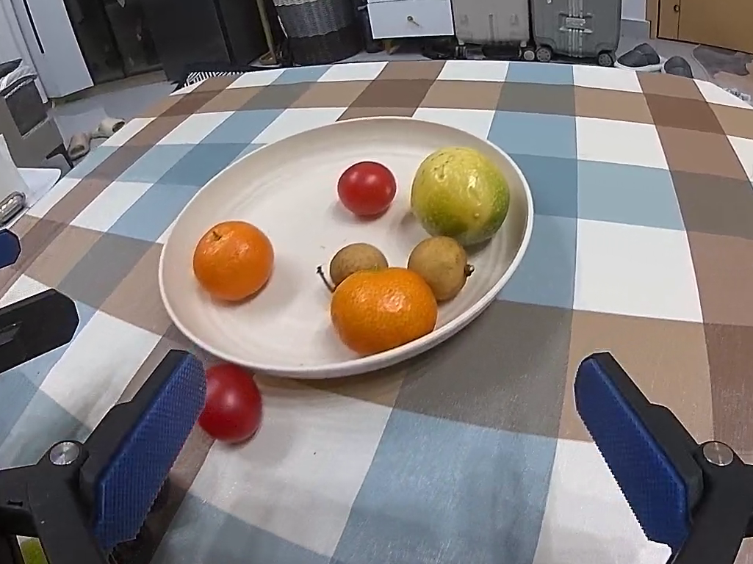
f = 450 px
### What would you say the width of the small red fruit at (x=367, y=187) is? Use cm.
It's about 3.1cm across.

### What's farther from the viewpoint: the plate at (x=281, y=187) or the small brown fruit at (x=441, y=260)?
The plate is further away.

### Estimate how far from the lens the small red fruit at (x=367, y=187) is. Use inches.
Maybe 9.5in.

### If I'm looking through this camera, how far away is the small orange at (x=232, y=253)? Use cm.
The depth is 20.5cm.

